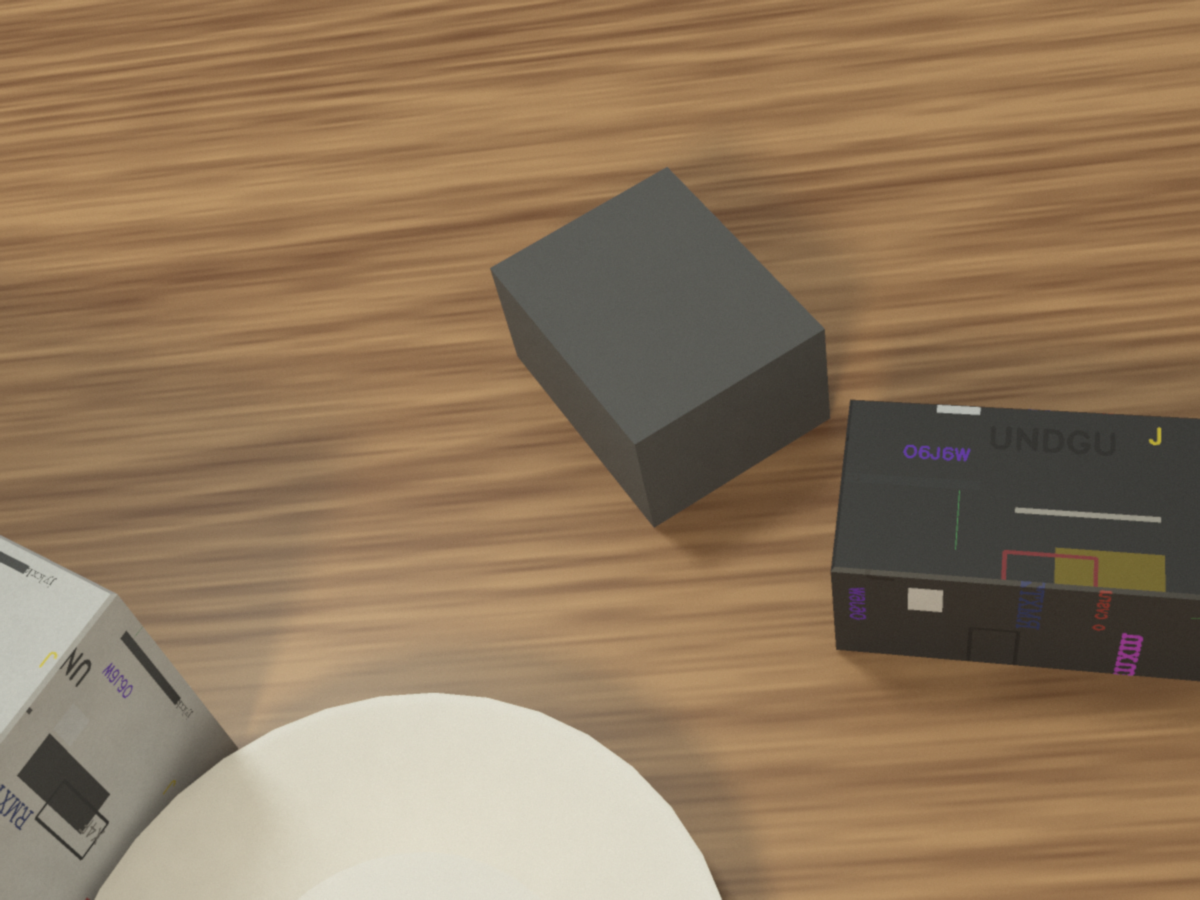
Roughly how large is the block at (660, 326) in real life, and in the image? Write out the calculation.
Physical size ≈ 7.6 cm
Opposite edges: (589, 211), (749, 468)
Apparent size = √((749 - 589)² + (468 - 211)²) = 303 px
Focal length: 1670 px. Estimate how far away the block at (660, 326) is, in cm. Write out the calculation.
Distance = focal length × physical size / apparent size = 1670 × 7.6 / 303 = 41.9 cm
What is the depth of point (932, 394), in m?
0.414
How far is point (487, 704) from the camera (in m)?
0.364
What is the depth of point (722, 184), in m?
0.465
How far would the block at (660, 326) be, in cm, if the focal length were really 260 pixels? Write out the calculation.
Distance = focal length × physical size / apparent size = 260 × 7.6 / 303 = 6.5 cm
